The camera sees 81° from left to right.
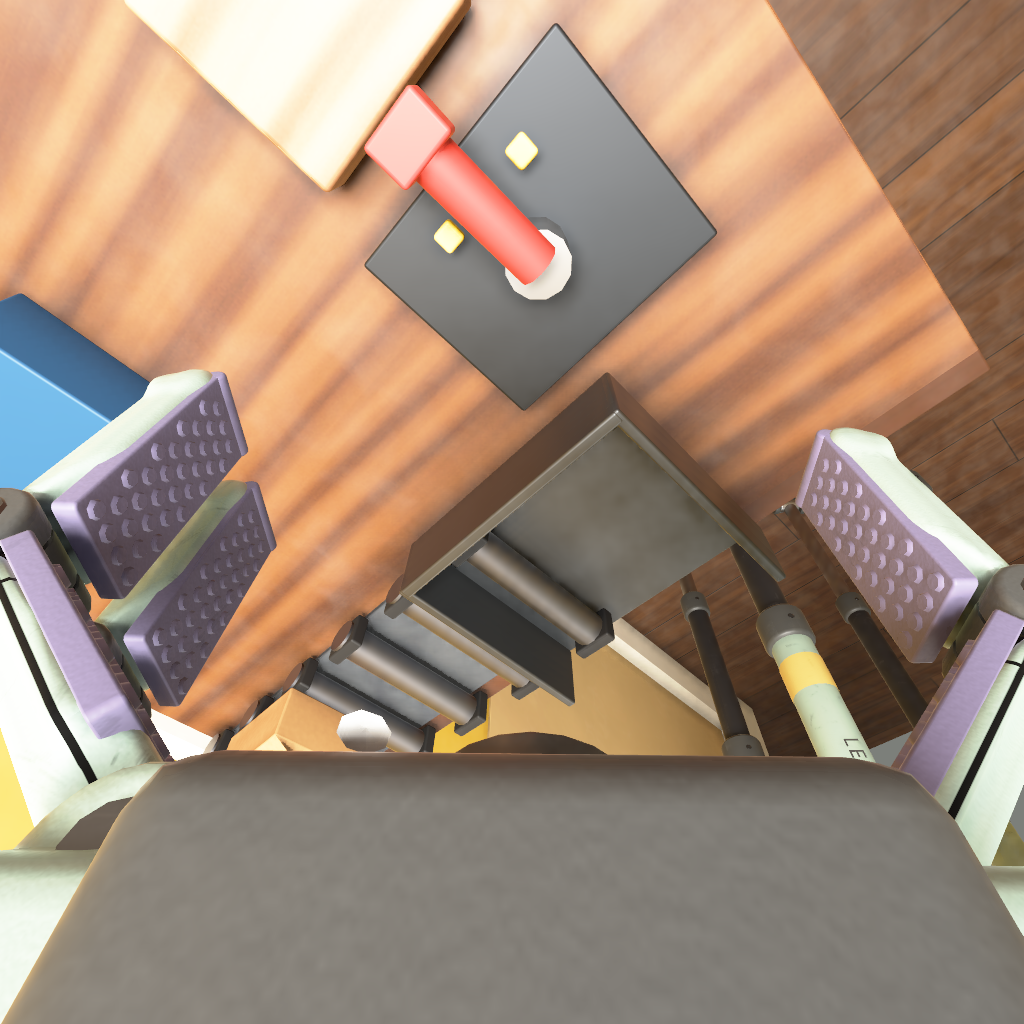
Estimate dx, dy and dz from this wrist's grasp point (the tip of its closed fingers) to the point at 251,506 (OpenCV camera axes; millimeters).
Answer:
(-61, 9, 0)

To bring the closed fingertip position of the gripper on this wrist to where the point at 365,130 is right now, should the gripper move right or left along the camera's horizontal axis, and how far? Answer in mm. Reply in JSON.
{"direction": "left", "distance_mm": 68}

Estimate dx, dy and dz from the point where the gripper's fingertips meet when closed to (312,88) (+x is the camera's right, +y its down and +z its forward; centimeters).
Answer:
(-8.9, -17.1, 12.5)

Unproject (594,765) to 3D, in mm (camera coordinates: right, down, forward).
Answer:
(3, 10, 23)

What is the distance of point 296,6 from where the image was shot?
242 mm

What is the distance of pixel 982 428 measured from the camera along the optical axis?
1.252 meters

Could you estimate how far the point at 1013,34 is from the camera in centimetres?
88.6

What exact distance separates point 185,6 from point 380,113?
0.271ft

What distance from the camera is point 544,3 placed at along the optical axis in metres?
0.263

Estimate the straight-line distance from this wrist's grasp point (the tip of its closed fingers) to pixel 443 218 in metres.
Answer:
0.221

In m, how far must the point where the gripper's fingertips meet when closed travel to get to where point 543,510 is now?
0.280

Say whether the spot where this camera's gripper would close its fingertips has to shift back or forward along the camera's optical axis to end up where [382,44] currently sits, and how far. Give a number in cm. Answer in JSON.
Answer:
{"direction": "forward", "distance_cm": 11.6}

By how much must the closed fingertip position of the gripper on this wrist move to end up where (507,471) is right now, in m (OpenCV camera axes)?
(-0.006, -0.015, 0.241)

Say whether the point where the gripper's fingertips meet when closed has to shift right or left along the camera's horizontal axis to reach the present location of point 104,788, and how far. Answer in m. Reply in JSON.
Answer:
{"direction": "left", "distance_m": 0.035}

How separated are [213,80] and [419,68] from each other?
0.288ft

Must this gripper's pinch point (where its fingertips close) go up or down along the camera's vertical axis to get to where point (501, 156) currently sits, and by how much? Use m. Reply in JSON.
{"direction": "up", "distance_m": 0.159}

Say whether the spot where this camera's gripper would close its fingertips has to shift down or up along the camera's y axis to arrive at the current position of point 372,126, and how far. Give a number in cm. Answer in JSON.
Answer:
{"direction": "up", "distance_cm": 16.0}

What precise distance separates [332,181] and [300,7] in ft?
0.203

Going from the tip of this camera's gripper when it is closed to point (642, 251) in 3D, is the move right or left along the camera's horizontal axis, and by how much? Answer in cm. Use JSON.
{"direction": "right", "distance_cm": 6.4}

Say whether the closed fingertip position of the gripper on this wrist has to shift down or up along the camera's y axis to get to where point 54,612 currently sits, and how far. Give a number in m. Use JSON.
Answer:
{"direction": "down", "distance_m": 0.021}
